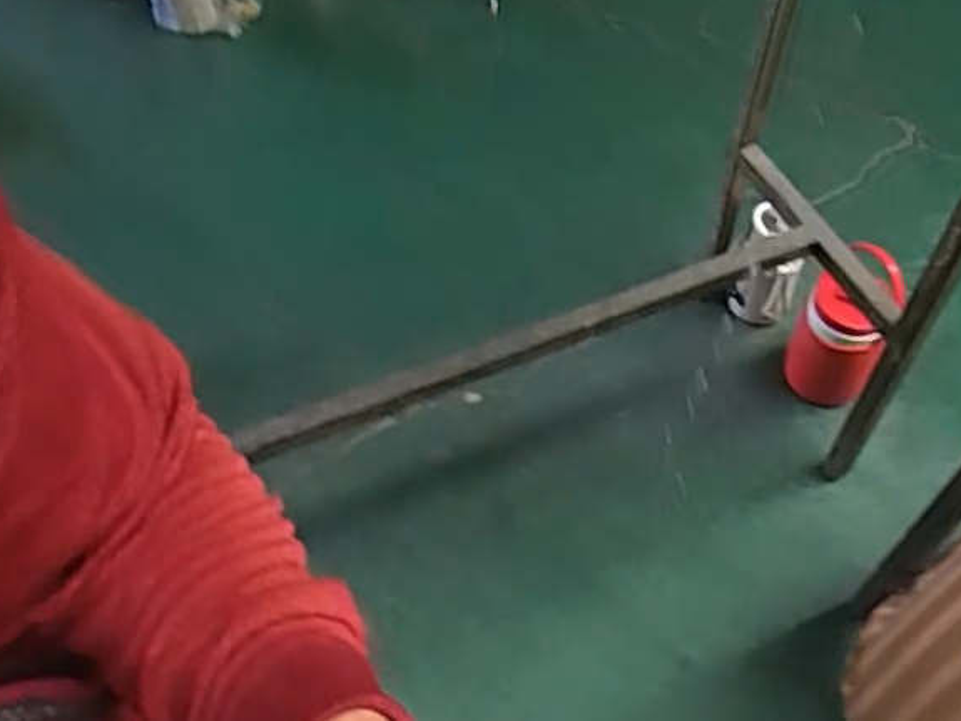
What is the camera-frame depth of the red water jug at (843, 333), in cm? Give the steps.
Edge pixels: (882, 247), (806, 403)
Actual size parallel to the image plane ≈ 26.1 cm
Size in the image = √((882 - 806)² + (403 - 247)²) = 174 px
Focal length ≈ 970 px
Distance from the camera = focal length × actual size / size in the image = 970 × 26.1 / 174 = 145.5 cm
